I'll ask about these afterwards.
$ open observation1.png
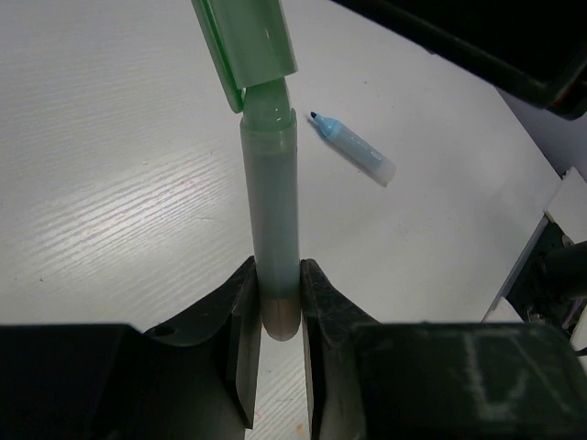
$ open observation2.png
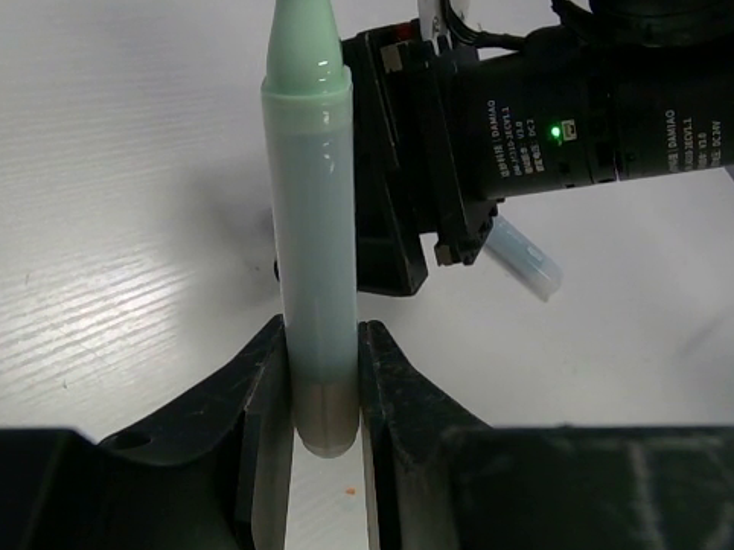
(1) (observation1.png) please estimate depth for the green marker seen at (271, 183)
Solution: 9.6cm.
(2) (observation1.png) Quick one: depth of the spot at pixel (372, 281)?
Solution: 31.2cm.
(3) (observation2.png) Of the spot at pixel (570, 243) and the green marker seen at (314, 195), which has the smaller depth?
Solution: The green marker seen at (314, 195).
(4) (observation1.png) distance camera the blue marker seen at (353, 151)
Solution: 35.2cm.
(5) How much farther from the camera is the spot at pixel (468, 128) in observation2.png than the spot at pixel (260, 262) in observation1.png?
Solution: 11.4cm.
